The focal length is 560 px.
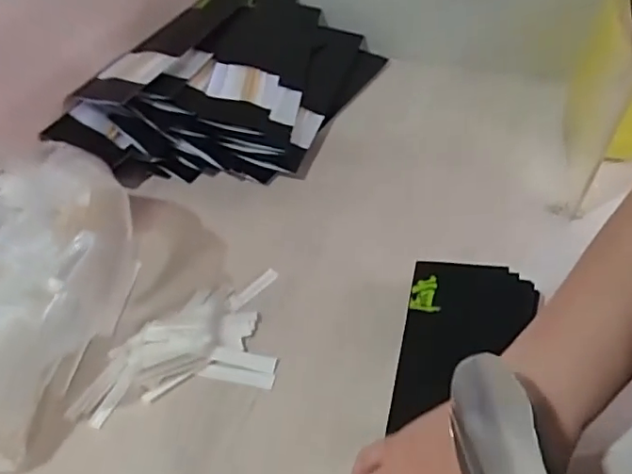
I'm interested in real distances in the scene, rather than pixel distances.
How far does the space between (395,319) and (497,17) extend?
0.446 m

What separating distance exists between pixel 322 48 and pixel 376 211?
30.1 cm

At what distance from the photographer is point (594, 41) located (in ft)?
1.906

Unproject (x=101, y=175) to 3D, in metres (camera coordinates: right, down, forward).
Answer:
(-0.180, -0.051, 0.464)

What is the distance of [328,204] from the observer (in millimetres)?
589

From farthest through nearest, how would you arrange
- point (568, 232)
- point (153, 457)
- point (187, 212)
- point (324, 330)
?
point (187, 212), point (568, 232), point (324, 330), point (153, 457)

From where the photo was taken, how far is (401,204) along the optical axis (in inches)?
22.85

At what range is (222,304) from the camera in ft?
1.604

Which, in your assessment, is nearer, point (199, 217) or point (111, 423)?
point (111, 423)

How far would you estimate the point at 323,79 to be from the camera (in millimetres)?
788

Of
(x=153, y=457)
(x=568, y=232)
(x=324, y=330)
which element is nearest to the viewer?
(x=153, y=457)

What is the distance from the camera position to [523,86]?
69.7 centimetres

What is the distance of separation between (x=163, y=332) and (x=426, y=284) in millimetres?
224

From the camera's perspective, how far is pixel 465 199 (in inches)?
22.46

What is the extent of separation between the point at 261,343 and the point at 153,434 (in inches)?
4.35

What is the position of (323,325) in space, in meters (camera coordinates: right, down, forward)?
(0.006, 0.075, 0.470)

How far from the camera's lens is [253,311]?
483 millimetres

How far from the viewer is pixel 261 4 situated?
73.3 cm

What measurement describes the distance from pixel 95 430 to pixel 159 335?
3.48 inches

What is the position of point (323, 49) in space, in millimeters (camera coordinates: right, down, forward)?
(9, -252, 770)

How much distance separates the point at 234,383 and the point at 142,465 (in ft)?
0.303

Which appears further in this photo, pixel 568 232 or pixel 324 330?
pixel 568 232

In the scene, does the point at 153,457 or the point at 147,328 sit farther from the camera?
the point at 147,328
